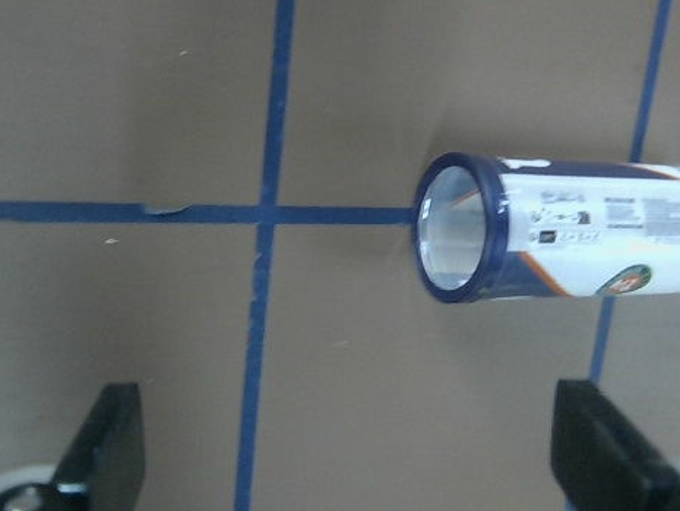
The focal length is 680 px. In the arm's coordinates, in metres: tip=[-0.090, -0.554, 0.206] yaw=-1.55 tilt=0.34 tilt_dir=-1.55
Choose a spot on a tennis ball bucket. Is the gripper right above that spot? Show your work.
Tennis ball bucket: at (508, 227)
Where the gripper would land: (196, 232)
Error right in the image ≈ 0.134 m
Error up in the image ≈ 0.005 m
Image right, in the arm's axes = (cos(yaw), sin(yaw)) = (cos(-1.55), sin(-1.55)) = (0.021, -1.000)
Image up, in the arm's axes = (-sin(yaw), cos(yaw)) = (1.000, 0.021)
Move = error right × image right + error up × image up = 0.134 × (0.021, -1.000) + 0.005 × (1.000, 0.021) = (0.008, -0.134) m
Goal = tip + move = (-0.090, -0.554) + (0.008, -0.134) = (-0.082, -0.688) m
Distance to move = √(0.008² + (-0.134)²) = 0.134 m
Lined up (within 0.02 m)? 0.134 ≥ 0.02, so no
